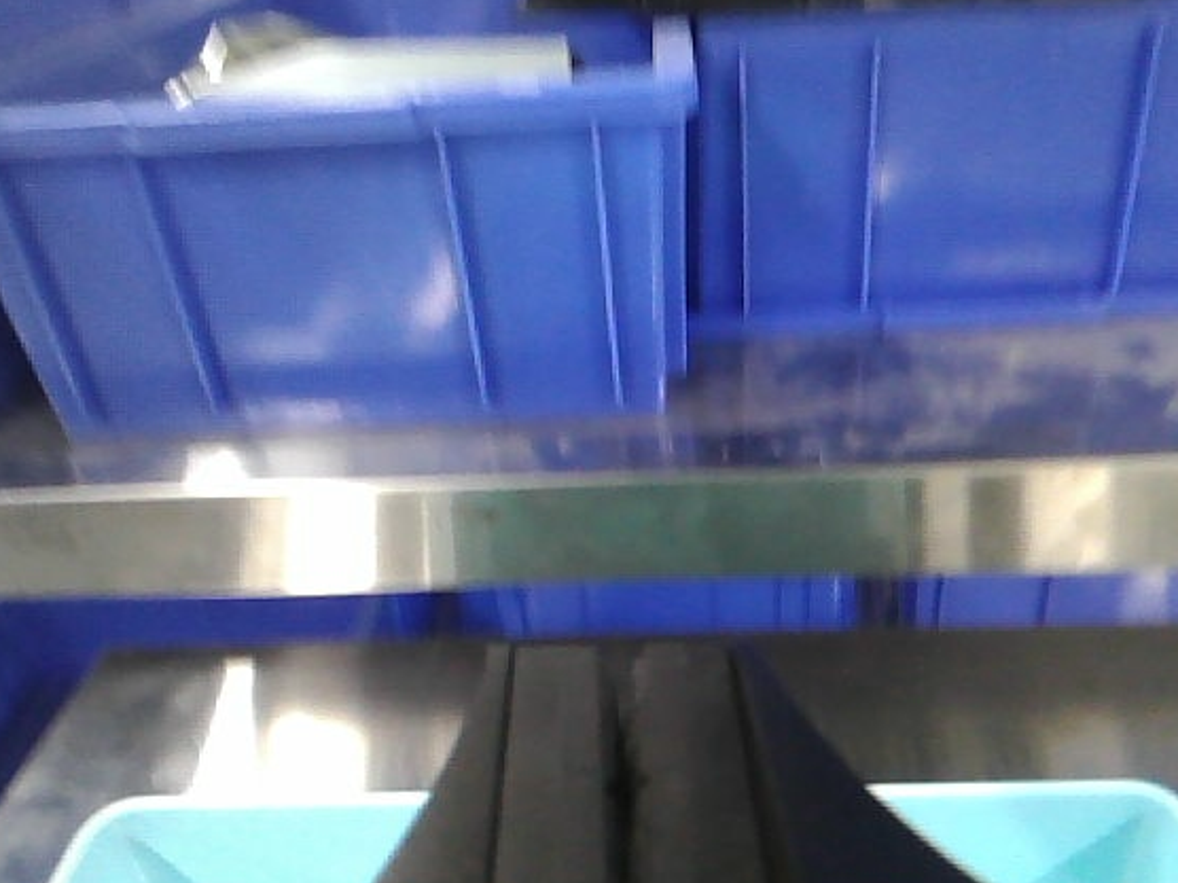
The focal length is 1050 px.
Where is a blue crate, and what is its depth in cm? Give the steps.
Pixel: (1064, 159)
Opposite edges: (992, 2), (1001, 317)
Size in pixels = √((1001 − 992)² + (317 − 2)²) = 315 px
True size ≈ 16.4 cm
Depth = focal length × true size ÷ size in pixels = 1050 × 16.4 ÷ 315 = 54.7 cm
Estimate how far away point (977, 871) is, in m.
0.315
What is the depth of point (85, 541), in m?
0.462
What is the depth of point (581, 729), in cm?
9.1
